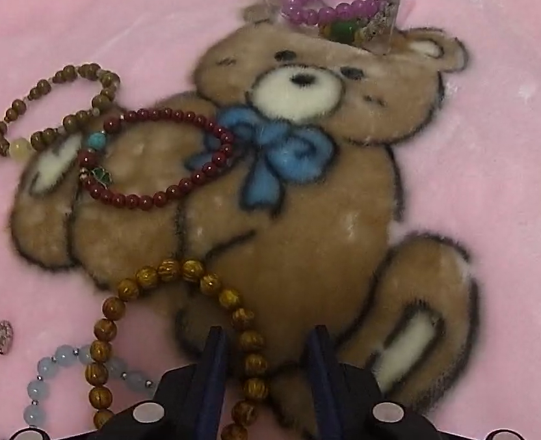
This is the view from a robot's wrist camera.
Say whether the point at x=24, y=87 sits closer to the lens than the point at x=255, y=297 does. Write 1 for yes and 0 for no.

0

The point at x=44, y=77 closer than 46 cm to the lens? Write 1 for yes and 0 for no.

1

How far into the scene is the point at x=244, y=240, counting from the camera (centimetres)?

About 13.8 cm

